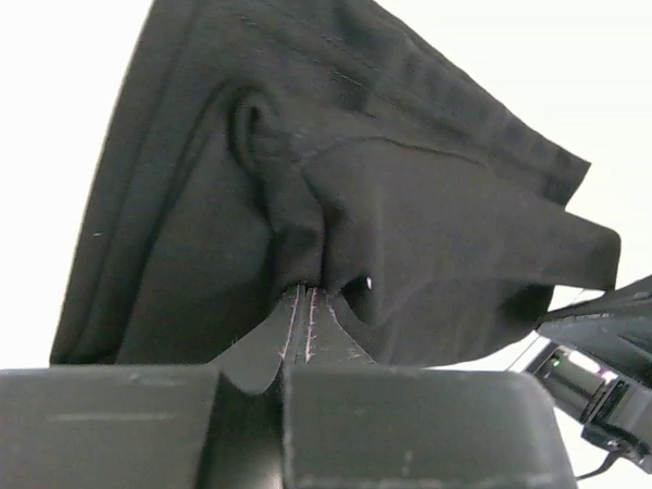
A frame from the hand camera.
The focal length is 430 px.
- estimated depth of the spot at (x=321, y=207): 0.16m
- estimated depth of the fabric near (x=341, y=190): 0.16m
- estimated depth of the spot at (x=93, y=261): 0.12m
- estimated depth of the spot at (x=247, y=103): 0.13m
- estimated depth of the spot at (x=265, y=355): 0.09m
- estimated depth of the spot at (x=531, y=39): 0.22m
